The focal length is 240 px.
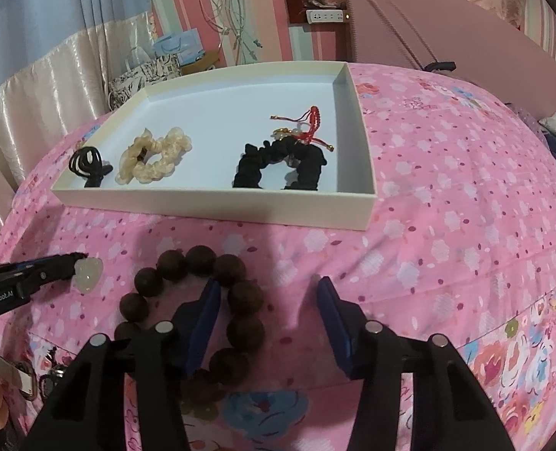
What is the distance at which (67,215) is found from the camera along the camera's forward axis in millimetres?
196

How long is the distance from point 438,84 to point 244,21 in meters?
0.827

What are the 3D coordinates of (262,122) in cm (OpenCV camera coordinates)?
(-1.5, -10.7, 22.7)

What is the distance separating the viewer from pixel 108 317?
123 mm

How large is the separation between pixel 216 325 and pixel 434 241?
0.468 feet

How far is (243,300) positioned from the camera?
0.114 metres

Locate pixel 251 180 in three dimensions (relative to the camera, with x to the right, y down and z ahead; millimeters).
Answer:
(-19, -32, 164)

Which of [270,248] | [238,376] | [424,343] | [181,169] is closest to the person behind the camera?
[424,343]

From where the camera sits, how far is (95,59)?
35.2 centimetres

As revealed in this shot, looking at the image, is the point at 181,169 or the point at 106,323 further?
the point at 181,169

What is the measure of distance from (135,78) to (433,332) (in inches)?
31.60

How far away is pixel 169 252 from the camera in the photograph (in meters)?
0.133

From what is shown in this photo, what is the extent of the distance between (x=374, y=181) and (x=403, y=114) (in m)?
0.157

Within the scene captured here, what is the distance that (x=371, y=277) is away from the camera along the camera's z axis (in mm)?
124

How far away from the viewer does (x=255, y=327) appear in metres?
0.106

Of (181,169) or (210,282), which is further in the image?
(181,169)

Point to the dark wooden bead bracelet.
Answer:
(245,298)

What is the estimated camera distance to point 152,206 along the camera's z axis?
16.3 cm
